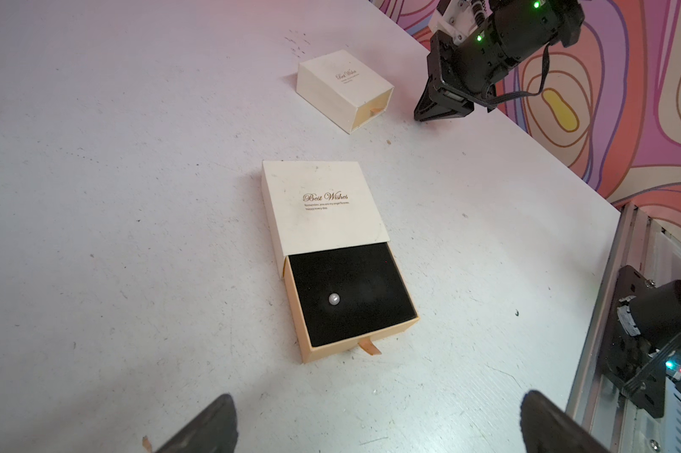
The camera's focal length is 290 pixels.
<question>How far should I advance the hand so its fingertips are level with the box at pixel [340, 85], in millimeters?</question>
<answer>About 330 mm, forward only.</answer>
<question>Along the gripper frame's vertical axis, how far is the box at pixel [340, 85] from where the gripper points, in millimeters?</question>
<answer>Shift 98 mm up.</answer>
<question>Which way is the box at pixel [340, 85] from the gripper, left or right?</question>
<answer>Should be left.</answer>
